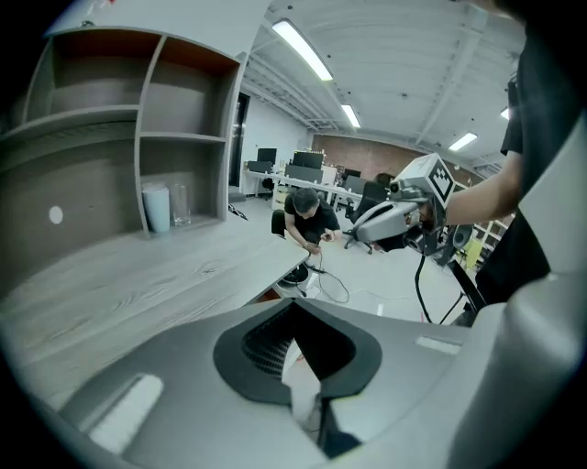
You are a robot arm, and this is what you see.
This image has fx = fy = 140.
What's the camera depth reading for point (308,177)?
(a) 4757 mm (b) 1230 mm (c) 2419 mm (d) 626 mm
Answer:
(c) 2419 mm
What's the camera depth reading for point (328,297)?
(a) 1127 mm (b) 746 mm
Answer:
(a) 1127 mm
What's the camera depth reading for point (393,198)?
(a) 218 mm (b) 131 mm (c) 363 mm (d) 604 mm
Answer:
(a) 218 mm
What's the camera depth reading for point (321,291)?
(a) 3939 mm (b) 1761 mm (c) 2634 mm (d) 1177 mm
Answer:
(d) 1177 mm
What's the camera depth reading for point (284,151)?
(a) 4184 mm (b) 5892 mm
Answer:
(a) 4184 mm
